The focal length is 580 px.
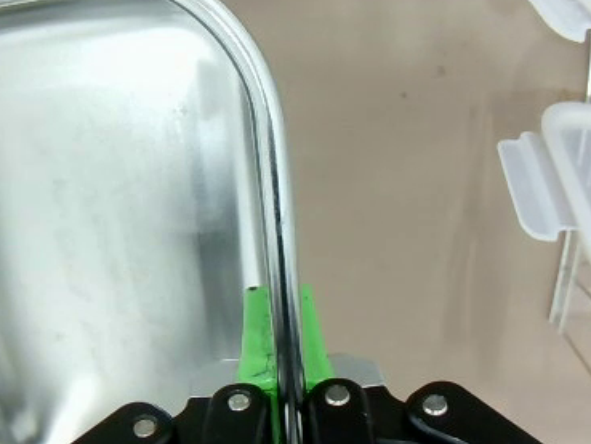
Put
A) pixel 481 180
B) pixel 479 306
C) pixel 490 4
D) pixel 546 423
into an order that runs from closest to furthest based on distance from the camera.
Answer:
1. pixel 490 4
2. pixel 481 180
3. pixel 479 306
4. pixel 546 423

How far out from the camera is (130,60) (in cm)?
18.8

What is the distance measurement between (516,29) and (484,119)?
0.187 feet

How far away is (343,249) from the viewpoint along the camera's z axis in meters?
0.365

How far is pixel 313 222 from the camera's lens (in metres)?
0.361

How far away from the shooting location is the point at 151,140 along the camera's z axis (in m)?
0.199

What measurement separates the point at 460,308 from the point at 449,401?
0.277 metres

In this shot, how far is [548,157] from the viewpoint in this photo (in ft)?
0.836

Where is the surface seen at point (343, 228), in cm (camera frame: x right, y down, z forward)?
(3.0, 0.4, 36.0)

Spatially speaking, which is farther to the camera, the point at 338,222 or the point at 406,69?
the point at 338,222

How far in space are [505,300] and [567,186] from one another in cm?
15.0

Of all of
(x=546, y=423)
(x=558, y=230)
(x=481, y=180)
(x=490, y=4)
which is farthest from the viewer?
(x=546, y=423)

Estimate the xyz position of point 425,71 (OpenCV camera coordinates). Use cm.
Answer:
(7.5, -8.6, 32.5)

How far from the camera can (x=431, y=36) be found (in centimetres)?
31.8

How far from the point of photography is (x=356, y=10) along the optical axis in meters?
0.317

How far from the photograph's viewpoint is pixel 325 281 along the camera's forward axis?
37.3 cm

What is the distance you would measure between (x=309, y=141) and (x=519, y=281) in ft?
0.537

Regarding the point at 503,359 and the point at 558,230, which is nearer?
the point at 558,230

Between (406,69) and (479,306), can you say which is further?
(479,306)

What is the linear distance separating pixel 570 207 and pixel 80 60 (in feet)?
0.653

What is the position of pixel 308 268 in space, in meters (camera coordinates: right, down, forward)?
(0.008, 0.030, 0.371)

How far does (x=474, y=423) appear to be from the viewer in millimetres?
99

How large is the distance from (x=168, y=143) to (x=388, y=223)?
190mm
